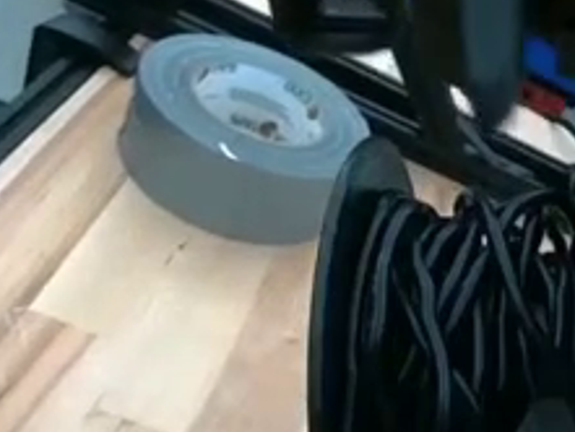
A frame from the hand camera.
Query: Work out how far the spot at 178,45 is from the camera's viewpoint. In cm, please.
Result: about 52.6 cm
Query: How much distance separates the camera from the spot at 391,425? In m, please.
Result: about 0.128 m
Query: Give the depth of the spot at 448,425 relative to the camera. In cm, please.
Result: about 12.3 cm
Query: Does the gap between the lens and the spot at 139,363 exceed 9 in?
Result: yes
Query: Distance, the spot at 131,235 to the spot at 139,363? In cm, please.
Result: about 8.5 cm
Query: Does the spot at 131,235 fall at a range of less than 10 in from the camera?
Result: no
